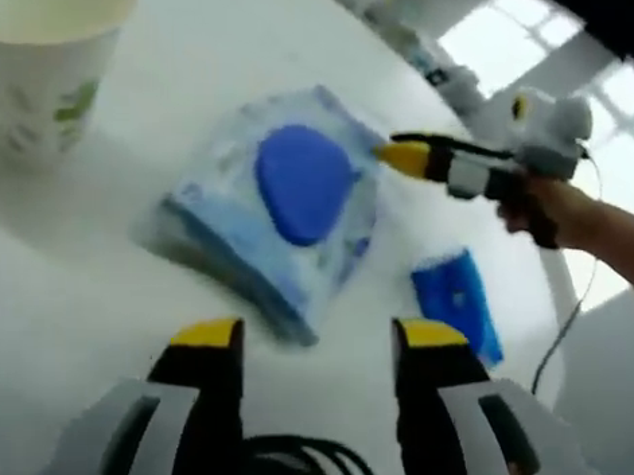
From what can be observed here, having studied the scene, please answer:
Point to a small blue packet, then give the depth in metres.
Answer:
[458, 303], 0.252 metres

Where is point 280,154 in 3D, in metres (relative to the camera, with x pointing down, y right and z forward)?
(-0.055, -0.024, 0.183)

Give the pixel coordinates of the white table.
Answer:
(74, 276)

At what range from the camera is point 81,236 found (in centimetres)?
9.5

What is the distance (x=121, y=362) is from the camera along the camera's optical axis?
3.54 inches

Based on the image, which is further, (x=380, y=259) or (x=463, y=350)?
(x=380, y=259)

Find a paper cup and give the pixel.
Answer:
(54, 47)

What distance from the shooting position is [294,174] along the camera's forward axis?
184mm

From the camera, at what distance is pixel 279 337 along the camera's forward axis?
0.480 ft

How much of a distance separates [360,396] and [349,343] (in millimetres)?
37

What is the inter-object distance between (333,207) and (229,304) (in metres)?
0.100

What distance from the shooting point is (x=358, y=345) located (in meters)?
0.181

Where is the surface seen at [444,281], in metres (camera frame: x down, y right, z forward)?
(0.045, 0.121, 0.252)

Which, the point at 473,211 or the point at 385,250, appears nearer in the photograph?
the point at 385,250

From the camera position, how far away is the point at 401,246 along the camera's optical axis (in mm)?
265

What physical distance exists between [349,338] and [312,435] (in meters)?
0.068

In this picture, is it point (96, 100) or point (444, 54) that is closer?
point (96, 100)

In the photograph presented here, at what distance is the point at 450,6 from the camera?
3.074m

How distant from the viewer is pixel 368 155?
262 mm
